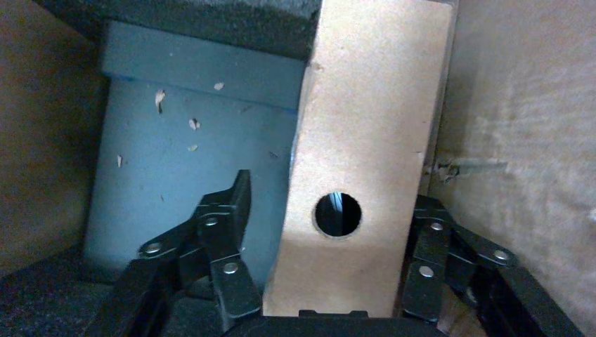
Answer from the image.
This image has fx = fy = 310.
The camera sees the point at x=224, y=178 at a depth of 10.0in.
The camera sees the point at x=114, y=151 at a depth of 9.7in.
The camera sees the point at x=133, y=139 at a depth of 9.6in.
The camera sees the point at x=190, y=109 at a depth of 9.7in.
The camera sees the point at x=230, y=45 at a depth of 9.3in.
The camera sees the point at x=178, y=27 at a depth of 8.7in.
